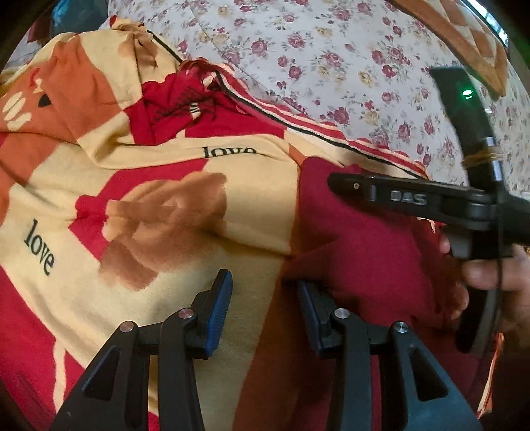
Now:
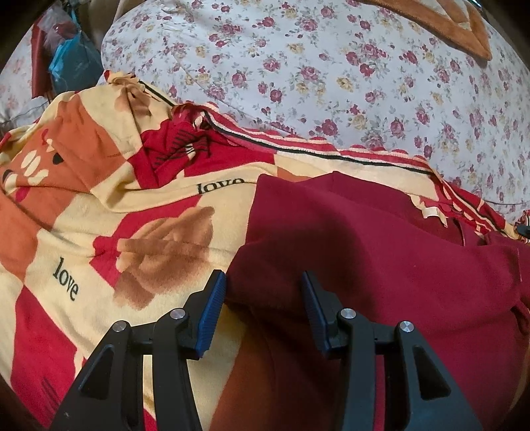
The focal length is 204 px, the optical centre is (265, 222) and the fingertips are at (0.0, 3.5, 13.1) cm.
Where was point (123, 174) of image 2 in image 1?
[117, 125]
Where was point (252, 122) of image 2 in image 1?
[264, 93]
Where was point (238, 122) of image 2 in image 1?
[250, 90]
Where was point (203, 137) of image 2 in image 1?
[210, 98]
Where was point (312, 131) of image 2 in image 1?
[323, 115]
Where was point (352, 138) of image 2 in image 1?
[361, 131]
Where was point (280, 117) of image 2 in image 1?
[295, 94]
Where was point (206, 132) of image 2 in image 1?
[214, 94]
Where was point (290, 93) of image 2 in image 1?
[310, 74]
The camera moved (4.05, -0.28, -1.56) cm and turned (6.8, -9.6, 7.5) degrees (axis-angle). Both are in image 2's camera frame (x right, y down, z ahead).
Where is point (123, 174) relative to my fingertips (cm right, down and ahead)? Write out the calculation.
Same point in image 1: (117, 125)
Lens distortion: too large to triangulate
Depth by eye ≈ 21.5 cm
Right of the camera ≈ -18.5 cm
Down from the camera ≈ -6.3 cm
Offset = (right, down, depth) - fingertips = (-18.5, -6.3, 21.5) - (0.0, 3.5, 13.1) = (-18.5, -9.8, 8.4) cm
Between the fingers? no
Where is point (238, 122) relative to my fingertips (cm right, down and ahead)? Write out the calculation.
Same point in image 1: (250, 90)
Lens distortion: too large to triangulate
Depth by eye ≈ 29.2 cm
Right of the camera ≈ -4.3 cm
Down from the camera ≈ -15.6 cm
Offset = (right, down, depth) - fingertips = (-4.3, -15.6, 29.2) - (0.0, 3.5, 13.1) = (-4.3, -19.1, 16.1) cm
Between the fingers? no
